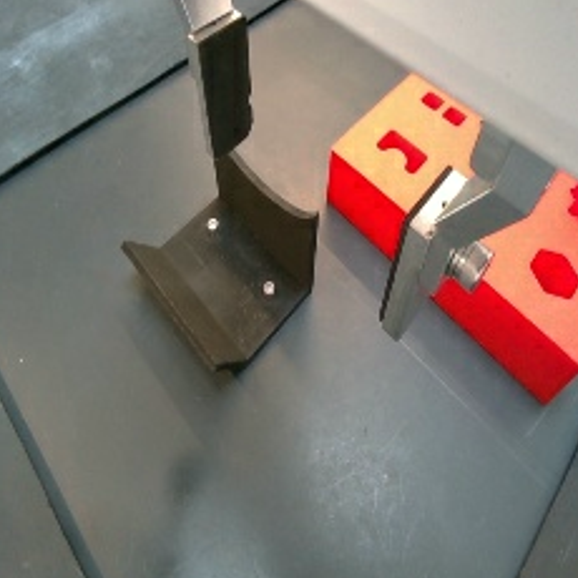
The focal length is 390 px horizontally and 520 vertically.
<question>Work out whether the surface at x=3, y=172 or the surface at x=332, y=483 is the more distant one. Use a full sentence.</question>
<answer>Depth comparison of the surface at x=3, y=172 and the surface at x=332, y=483: the farther is the surface at x=3, y=172.</answer>
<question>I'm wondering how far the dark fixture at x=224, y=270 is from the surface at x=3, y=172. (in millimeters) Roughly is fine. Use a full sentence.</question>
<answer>The actual distance between the surface at x=3, y=172 and the dark fixture at x=224, y=270 is close to 248mm.</answer>
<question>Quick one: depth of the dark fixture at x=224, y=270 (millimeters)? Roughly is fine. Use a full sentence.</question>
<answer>The distance from the camera to the dark fixture at x=224, y=270 is 343mm.</answer>
